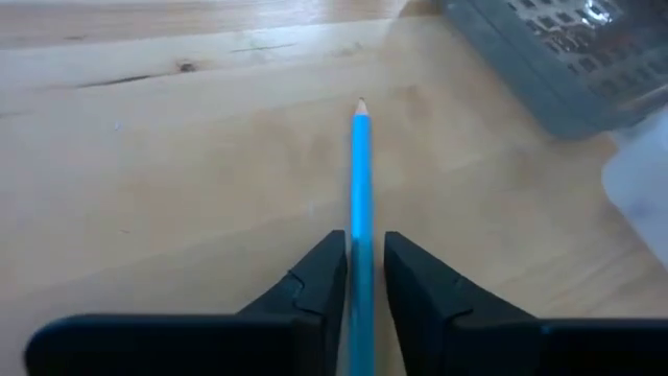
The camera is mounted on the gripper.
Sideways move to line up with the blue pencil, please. 3 mm left
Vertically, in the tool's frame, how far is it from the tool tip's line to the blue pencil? 37 mm up
